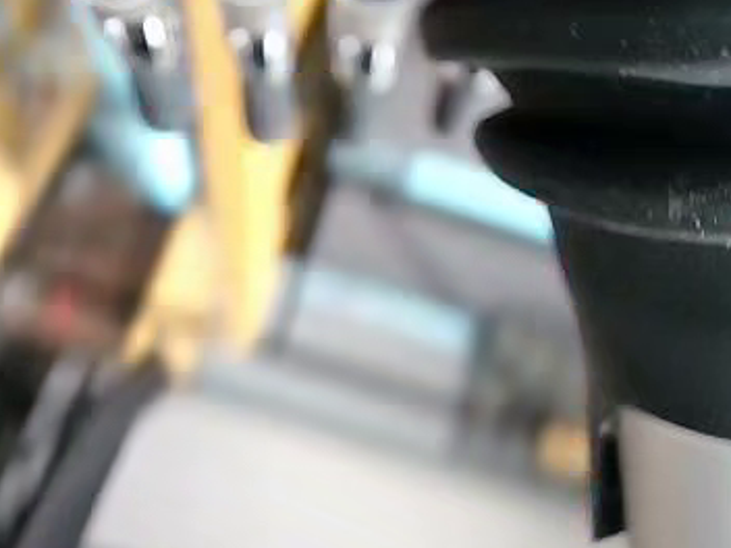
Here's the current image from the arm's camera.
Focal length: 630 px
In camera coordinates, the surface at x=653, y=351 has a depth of 0.091 meters.
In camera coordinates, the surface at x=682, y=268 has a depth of 0.080 meters.
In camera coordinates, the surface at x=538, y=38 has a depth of 0.063 meters.
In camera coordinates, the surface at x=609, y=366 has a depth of 0.100 meters.
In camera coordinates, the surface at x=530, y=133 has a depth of 0.080 meters.
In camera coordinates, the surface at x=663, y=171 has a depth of 0.068 meters.
